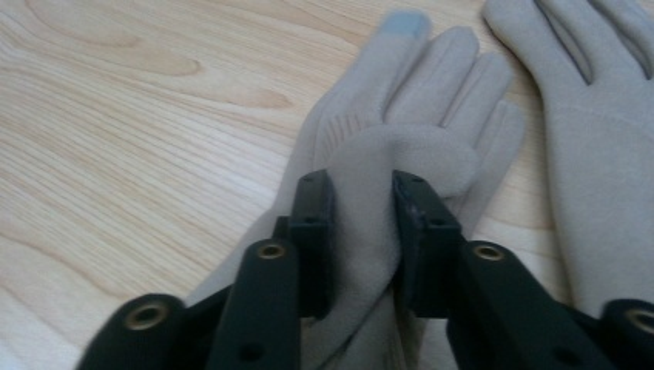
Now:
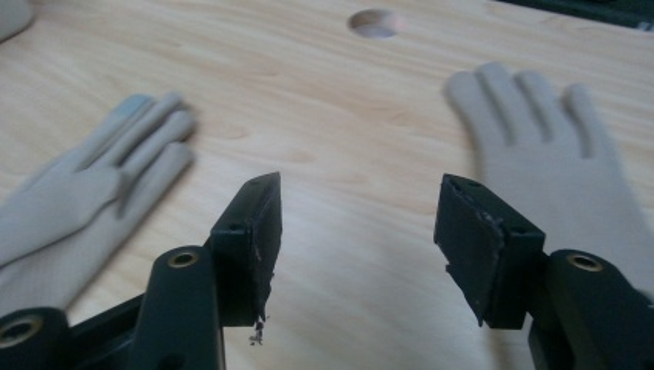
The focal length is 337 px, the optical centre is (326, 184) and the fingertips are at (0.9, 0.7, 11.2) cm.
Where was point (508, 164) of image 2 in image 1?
[589, 109]
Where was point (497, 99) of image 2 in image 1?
[565, 20]
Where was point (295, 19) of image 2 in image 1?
out of view
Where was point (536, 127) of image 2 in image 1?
[632, 56]
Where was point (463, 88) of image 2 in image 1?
[508, 8]
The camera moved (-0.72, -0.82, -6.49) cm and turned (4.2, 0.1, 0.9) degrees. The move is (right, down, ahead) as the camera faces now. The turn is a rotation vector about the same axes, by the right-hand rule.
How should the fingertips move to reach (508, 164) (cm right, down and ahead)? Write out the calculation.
Same point in image 1: (589, 109)
Lens distortion: small
Without the rotation = (589, 109) rotated by (-4.2, -0.1, -0.9) degrees = (583, 131)
Shift in x = 583 - 508 = 75 px
Pixels from centre = 583 - 326 = 257 px
Depth = (focal length * move right - pixels from centre * move ahead) / shift = (337 * (-0.72) - 257 * (-6.49)) / 75 = (-242.64 - (-1667.93)) / 75 = 1425.29 / 75 = 19.0 cm
Right of the camera = (x - centre x) * depth / focal length = (508 - 326) * 19.0 / 337 = 10.3 cm
Down from the camera = (y - centre y) * depth / focal length = (164 - 184) * 19.0 / 337 = -1.1 cm
Offset = (right, down, depth) - fingertips = (10.3, -1.1, 19.0) - (0.9, 0.7, 11.2) = (9.4, -1.8, 7.8) cm
Would the fingertips close on that exact spot? no
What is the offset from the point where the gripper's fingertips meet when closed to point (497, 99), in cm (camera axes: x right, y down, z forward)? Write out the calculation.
Same point in image 1: (565, 20)
Lens distortion: small
Without the rotation = (565, 20) rotated by (-4.2, -0.1, -0.9) degrees = (554, 46)
Shift in x = 554 - 497 = 57 px
Pixels from centre = 554 - 326 = 228 px
Depth = (focal length * move right - pixels from centre * move ahead) / shift = (337 * (-0.72) - 228 * (-6.49)) / 57 = (-242.64 - (-1479.72)) / 57 = 1237.08 / 57 = 21.7 cm
Right of the camera: about 11.1 cm
Down from the camera: about -5.6 cm
Offset = (right, down, depth) - fingertips = (11.1, -5.6, 21.7) - (0.9, 0.7, 11.2) = (10.2, -6.3, 10.5) cm
Would the fingertips close on that exact spot? no
